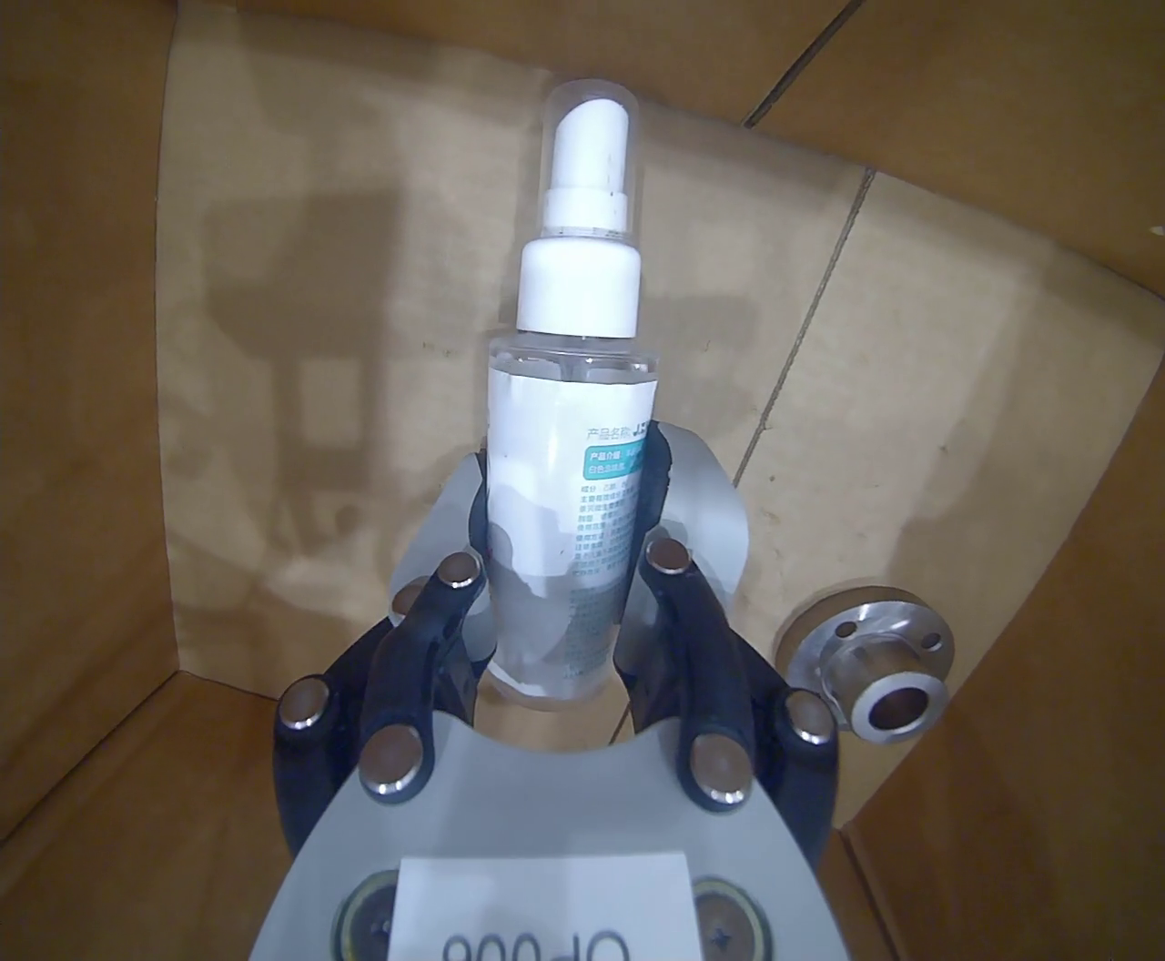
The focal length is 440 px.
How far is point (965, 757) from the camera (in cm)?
13.9
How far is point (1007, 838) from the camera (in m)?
0.116
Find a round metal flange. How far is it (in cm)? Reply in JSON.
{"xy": [874, 669], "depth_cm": 12.5}
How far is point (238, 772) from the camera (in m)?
0.143
